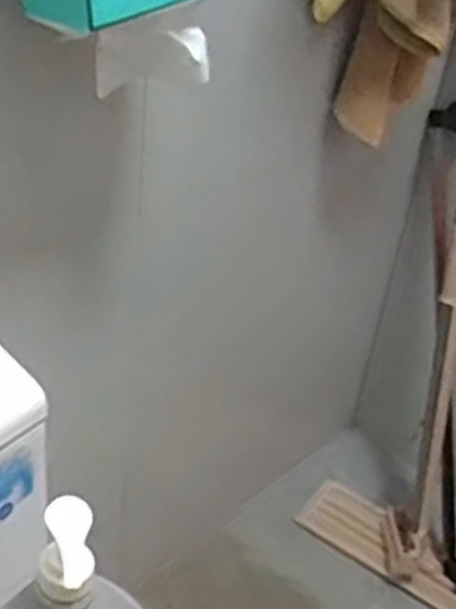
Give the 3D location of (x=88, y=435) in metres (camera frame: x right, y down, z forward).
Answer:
(-0.217, 0.202, 1.445)

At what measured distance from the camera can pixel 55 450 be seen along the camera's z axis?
144.9 centimetres

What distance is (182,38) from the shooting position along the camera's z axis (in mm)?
759

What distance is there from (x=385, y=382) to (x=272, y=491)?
0.329 m

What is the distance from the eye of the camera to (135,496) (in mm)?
1524

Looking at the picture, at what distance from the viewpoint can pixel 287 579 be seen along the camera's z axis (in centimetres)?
156.6

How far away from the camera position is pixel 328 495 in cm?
170.7

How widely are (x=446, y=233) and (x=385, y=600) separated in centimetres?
60.0

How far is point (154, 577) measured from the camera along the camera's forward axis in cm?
152.3

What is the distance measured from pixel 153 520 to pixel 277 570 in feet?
0.727

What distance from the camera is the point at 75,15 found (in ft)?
2.255

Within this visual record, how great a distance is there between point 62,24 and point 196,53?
12.4cm

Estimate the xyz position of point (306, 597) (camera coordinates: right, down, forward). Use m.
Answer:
(0.124, 0.473, 1.556)

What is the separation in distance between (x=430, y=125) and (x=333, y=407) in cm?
54.5

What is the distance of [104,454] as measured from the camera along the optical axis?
1481 mm

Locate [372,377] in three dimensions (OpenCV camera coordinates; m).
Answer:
(0.251, 0.128, 1.686)

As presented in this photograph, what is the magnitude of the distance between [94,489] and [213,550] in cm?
23.3

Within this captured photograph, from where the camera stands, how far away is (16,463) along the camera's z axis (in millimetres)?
792
